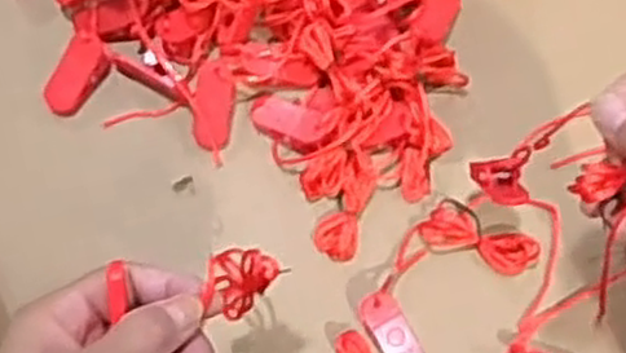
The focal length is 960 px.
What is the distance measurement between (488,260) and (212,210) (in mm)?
160

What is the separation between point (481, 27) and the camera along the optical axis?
0.590 m

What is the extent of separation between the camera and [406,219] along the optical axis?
1.804 ft

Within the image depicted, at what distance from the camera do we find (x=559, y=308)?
535 mm

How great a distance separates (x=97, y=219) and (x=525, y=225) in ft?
0.809

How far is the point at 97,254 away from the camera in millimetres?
553

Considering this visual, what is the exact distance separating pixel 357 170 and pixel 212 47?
0.114 metres

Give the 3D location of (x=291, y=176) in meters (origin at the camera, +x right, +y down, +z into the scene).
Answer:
(-0.012, 0.000, 0.558)

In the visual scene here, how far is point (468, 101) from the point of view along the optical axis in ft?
1.882

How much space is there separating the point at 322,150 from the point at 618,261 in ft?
0.598

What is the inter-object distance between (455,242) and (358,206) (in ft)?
0.193

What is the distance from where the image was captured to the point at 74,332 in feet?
1.205

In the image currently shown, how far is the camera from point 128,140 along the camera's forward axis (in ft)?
1.856

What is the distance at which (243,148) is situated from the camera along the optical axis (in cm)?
56.1

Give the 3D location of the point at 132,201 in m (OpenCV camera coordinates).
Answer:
(-0.104, 0.014, 0.559)

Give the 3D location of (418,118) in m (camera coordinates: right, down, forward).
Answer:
(0.060, -0.033, 0.543)

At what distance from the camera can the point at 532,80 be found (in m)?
0.575

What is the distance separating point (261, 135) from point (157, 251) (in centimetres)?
9.0
